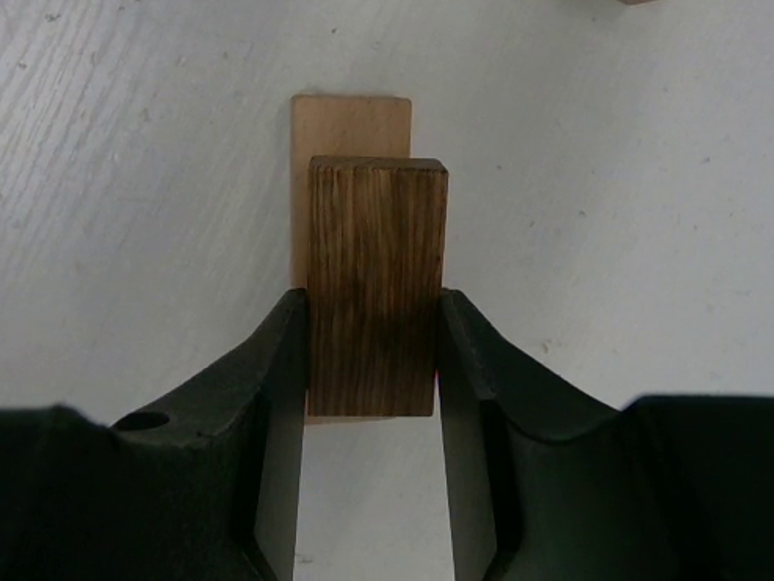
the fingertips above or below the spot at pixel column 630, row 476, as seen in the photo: above
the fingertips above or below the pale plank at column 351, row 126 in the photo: below
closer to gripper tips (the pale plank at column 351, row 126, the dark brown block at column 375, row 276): the dark brown block
